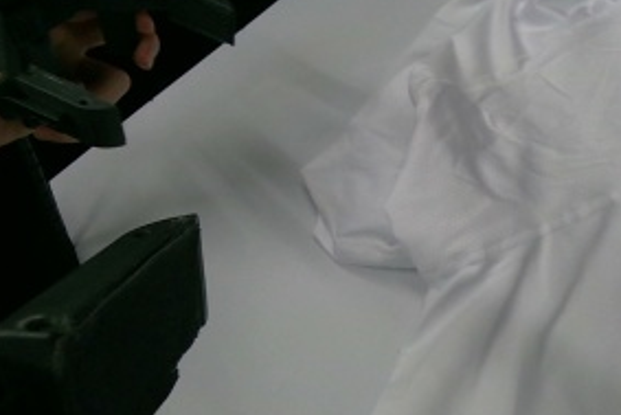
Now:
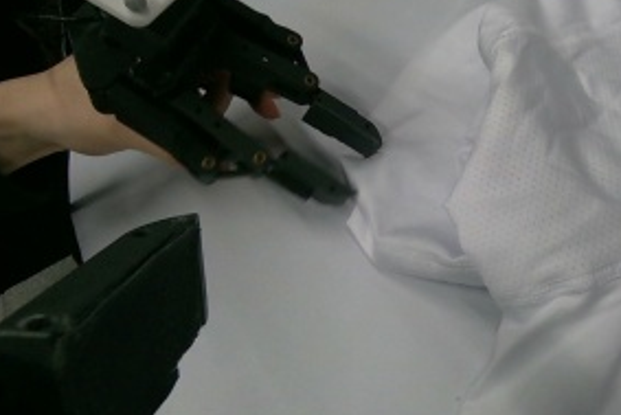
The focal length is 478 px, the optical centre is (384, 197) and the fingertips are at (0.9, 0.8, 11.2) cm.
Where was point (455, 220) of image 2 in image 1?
[390, 217]
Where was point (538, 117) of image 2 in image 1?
[447, 143]
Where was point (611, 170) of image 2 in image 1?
[500, 178]
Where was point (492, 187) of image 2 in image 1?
[416, 193]
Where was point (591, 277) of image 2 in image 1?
[484, 251]
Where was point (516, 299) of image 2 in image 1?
[436, 271]
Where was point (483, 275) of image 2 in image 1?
[412, 256]
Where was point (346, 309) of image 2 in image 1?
[313, 294]
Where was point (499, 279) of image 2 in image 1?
[422, 258]
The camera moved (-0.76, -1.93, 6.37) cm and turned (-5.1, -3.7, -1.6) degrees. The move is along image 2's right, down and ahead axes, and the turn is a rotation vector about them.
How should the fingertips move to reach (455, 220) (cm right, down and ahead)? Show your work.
In image 1: (390, 217)
Lens distortion: small
Corrected for the turn = (390, 217) rotated by (5.1, 3.7, 1.6) degrees = (421, 175)
Disparity in y = 175 - 220 = -45 px
Pixels from centre = 175 - 197 = -22 px
Depth = (focal length · move down - pixels from centre · move ahead) / disparity = (478 · (-1.93) - (-22) · 6.37) / (-45) = (-922.54 - (-140.14)) / (-45) = -782.4 / (-45) = 17.4 cm
Right of the camera = (x - centre x) · depth / focal length = (455 - 384) · 17.4 / 478 = 2.6 cm
Down from the camera = (y - centre y) · depth / focal length = (220 - 197) · 17.4 / 478 = 0.8 cm
From the fingertips = (right, down, depth) - fingertips = (2.6, 0.8, 17.4) - (0.9, 0.8, 11.2) = (1.7, 0.0, 6.2) cm
Between the fingers? no
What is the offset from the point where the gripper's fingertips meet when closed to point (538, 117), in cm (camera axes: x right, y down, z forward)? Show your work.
In image 1: (447, 143)
Lens distortion: small
Corrected for the turn = (447, 143) rotated by (5.1, 3.7, 1.6) degrees = (482, 101)
Disparity in x = 482 - 538 = -56 px
Pixels from centre = 482 - 384 = 98 px
Depth = (focal length · move right - pixels from centre · move ahead) / disparity = (478 · (-0.76) - 98 · 6.37) / (-56) = (-363.28 - 624.26) / (-56) = -987.54 / (-56) = 17.6 cm
Right of the camera = (x - centre x) · depth / focal length = (538 - 384) · 17.6 / 478 = 5.7 cm
Down from the camera = (y - centre y) · depth / focal length = (117 - 197) · 17.6 / 478 = -2.9 cm
From the fingertips = (right, down, depth) - fingertips = (5.7, -2.9, 17.6) - (0.9, 0.8, 11.2) = (4.8, -3.7, 6.4) cm
Between the fingers? no
